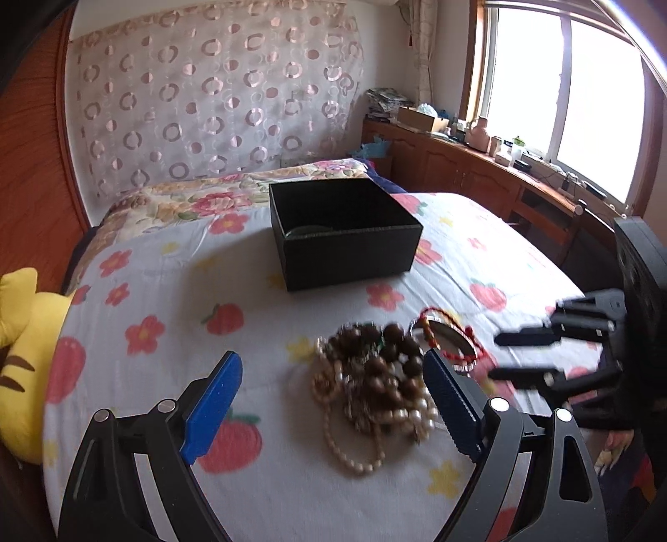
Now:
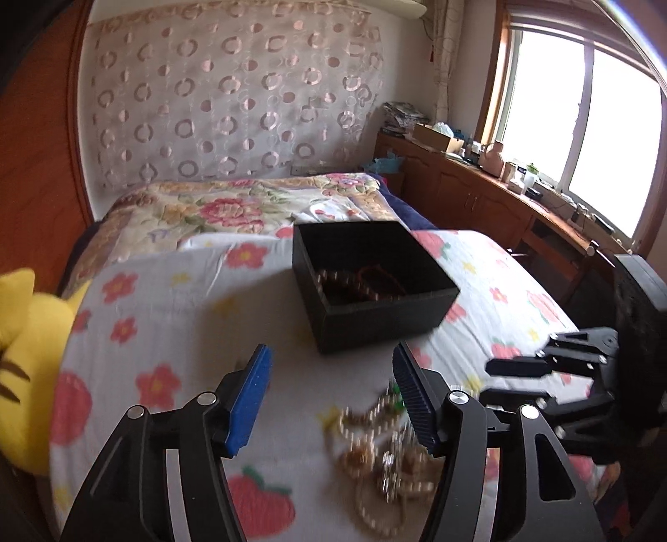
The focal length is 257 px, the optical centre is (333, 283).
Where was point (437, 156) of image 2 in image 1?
[423, 137]
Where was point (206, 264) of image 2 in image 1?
[192, 234]
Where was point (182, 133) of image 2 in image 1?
[170, 137]
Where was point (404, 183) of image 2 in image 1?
[393, 166]
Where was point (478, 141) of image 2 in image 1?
[463, 119]
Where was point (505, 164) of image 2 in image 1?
[490, 138]
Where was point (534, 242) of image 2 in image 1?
[525, 211]
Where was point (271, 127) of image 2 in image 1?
[257, 123]
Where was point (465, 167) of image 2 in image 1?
[451, 145]
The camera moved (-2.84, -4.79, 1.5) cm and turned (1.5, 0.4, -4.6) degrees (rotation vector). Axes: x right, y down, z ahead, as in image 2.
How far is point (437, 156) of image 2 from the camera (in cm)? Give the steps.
Match in image 1: (423, 137)
Lens distortion: too large to triangulate
Estimated depth ≈ 149.7 cm
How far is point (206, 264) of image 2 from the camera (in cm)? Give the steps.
Match in image 1: (192, 234)
Lens distortion: too large to triangulate
Estimated depth ≈ 28.0 cm
